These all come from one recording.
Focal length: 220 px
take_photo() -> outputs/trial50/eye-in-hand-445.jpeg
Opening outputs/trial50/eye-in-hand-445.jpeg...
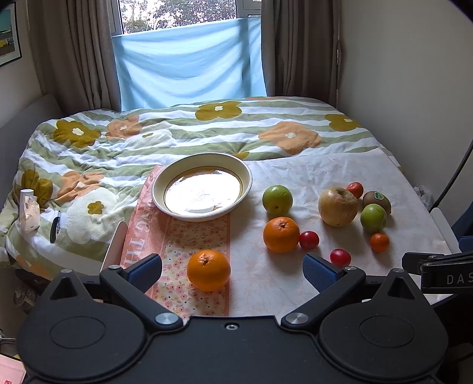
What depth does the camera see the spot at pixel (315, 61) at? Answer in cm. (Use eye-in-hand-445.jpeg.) About 127.0 centimeters from the camera.
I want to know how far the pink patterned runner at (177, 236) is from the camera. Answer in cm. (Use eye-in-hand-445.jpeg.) About 37.7 centimeters.
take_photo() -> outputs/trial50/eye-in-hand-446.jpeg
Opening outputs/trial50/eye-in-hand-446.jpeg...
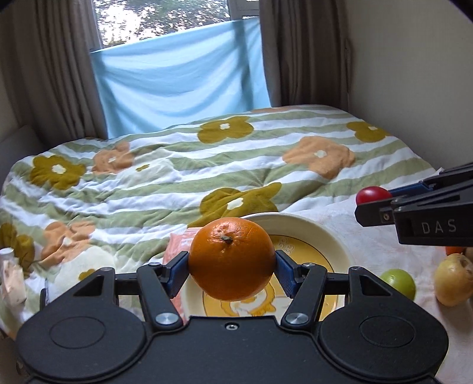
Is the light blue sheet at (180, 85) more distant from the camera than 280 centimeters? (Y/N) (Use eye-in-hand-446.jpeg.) N.
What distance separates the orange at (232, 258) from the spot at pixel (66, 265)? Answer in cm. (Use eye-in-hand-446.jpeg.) That's roughly 65.0 centimeters.
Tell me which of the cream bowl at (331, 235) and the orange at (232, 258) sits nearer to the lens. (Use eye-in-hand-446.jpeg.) Going with the orange.
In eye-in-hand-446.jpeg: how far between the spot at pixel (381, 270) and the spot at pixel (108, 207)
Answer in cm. Roughly 84.1 centimeters.
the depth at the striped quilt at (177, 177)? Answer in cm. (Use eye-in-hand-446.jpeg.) About 80.2 centimeters.
